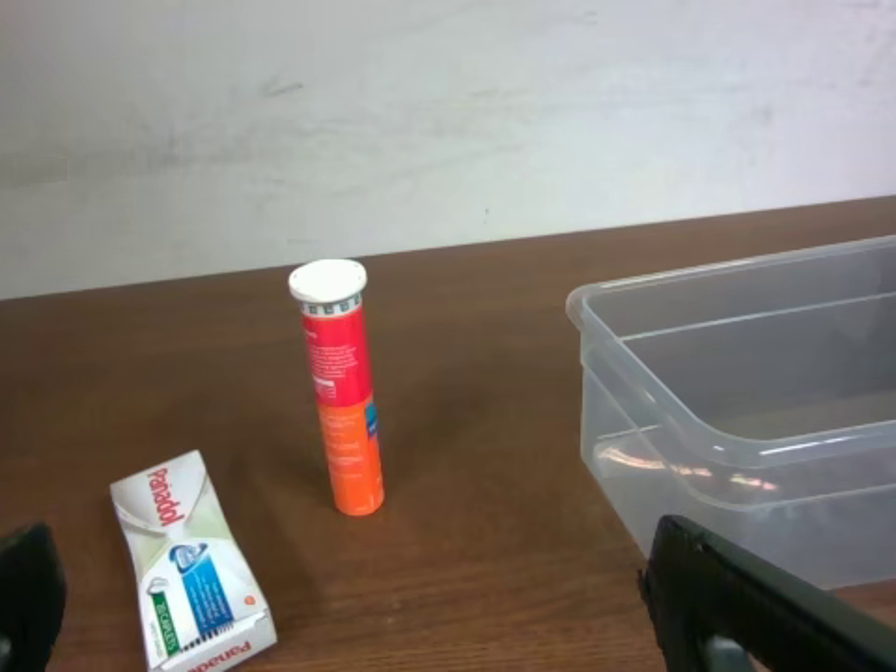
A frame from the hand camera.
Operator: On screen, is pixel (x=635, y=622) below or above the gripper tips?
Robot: below
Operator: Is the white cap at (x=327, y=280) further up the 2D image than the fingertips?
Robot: yes
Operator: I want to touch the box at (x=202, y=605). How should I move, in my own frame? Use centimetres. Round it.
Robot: left 6 cm, then down 14 cm, then forward 10 cm
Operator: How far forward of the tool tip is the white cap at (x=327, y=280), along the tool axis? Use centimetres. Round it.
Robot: roughly 18 cm
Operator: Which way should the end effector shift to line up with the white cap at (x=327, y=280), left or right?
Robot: left
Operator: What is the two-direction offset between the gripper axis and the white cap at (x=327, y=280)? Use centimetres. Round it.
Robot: left 1 cm, then down 2 cm
